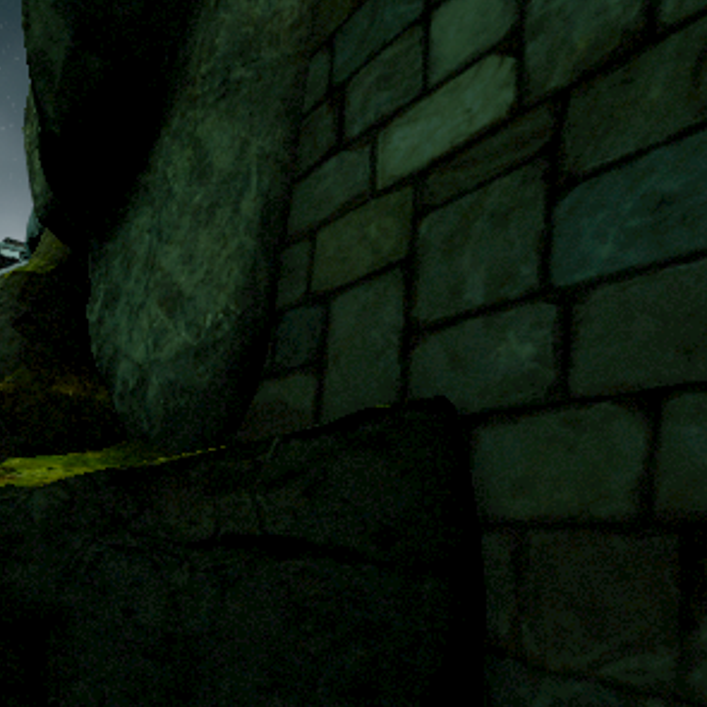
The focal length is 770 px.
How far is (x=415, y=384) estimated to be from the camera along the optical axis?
11.9 ft

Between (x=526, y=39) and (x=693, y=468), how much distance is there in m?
2.06

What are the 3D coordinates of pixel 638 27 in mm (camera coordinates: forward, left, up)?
(2945, -1042, 1175)

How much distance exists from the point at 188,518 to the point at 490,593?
1371mm

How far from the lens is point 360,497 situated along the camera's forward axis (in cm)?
325

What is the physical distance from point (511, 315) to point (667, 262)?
0.71 meters

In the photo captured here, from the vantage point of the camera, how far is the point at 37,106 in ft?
21.8

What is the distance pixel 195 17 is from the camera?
6541 mm

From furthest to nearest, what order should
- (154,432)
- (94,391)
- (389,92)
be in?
1. (94,391)
2. (154,432)
3. (389,92)

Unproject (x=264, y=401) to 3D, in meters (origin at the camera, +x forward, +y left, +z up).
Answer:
(4.90, 0.57, -0.33)

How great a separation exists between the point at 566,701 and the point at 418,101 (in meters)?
2.95

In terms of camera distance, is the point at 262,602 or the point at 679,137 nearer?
the point at 679,137

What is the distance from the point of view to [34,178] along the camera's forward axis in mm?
8188

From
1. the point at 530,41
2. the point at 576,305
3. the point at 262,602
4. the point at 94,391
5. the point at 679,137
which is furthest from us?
the point at 94,391

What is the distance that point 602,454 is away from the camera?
265cm

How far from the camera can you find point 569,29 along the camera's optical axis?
10.7ft

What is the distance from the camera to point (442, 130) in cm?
386

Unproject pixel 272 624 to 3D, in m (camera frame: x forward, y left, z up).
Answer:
(3.13, 0.34, -1.15)

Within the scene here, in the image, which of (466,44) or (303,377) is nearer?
(466,44)

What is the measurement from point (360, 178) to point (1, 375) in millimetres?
6043

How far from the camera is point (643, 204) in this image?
9.00ft

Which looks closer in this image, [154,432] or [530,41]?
[530,41]

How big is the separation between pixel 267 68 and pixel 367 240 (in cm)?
201
